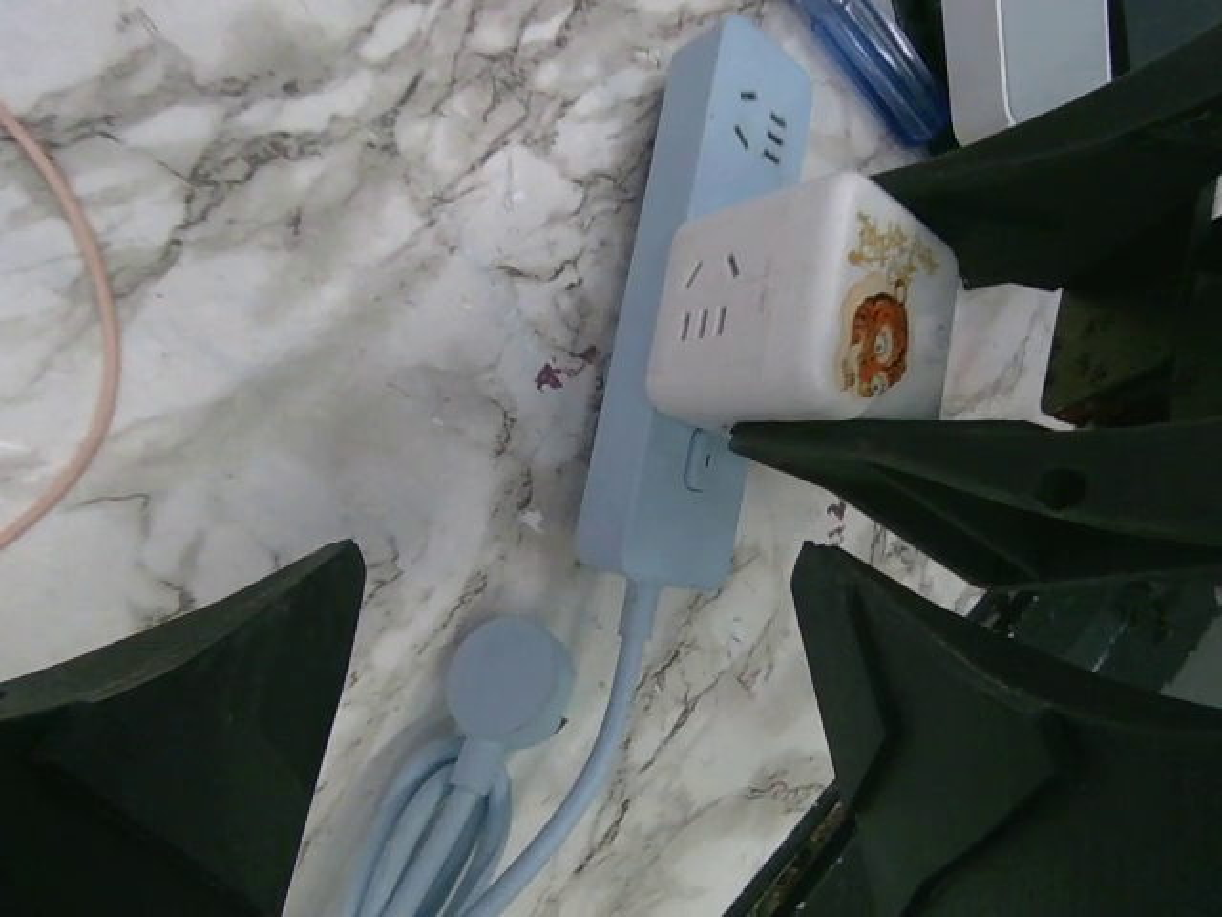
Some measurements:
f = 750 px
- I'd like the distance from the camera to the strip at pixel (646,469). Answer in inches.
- 8.2 inches
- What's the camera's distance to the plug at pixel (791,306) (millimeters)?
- 167 millimeters
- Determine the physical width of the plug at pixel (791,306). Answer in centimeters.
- 7.6 centimeters
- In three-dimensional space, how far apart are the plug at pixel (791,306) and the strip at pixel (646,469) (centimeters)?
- 6.3 centimeters
